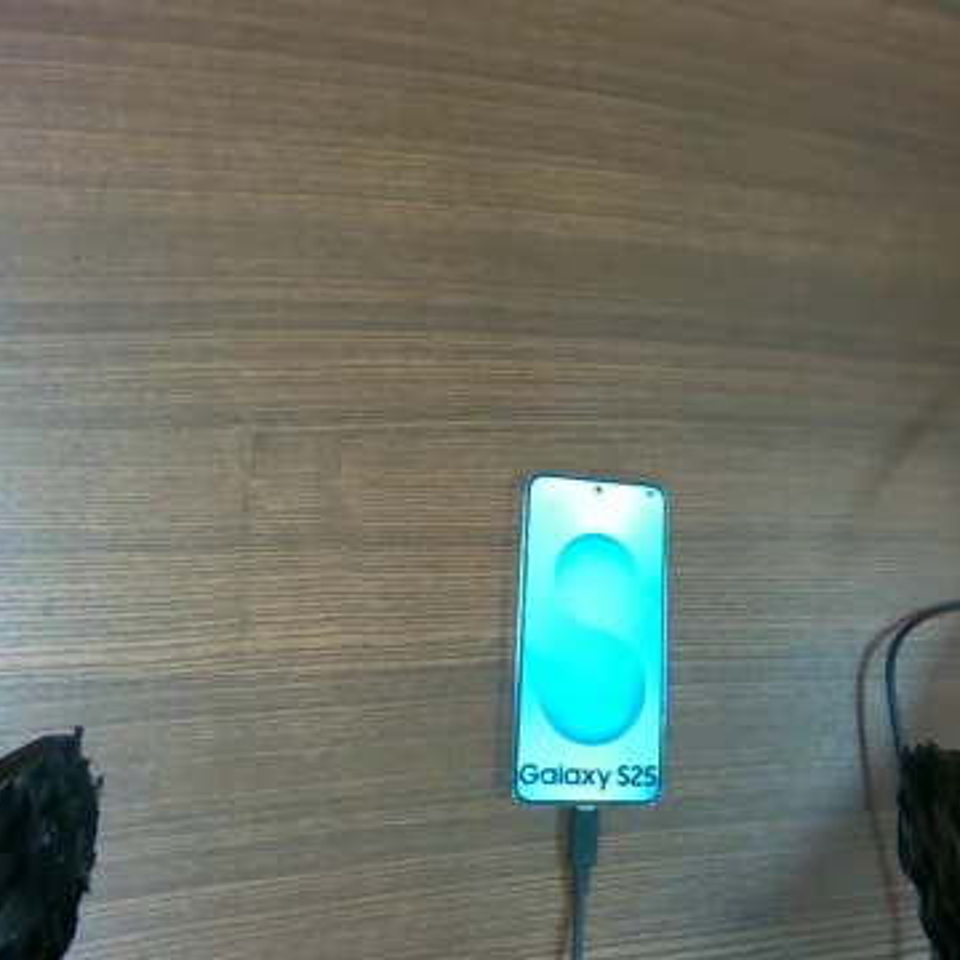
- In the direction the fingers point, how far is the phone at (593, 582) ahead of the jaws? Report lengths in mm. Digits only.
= 267
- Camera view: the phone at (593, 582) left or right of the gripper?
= right
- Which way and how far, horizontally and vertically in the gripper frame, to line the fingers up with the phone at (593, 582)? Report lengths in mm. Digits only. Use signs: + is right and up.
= (37, -145)
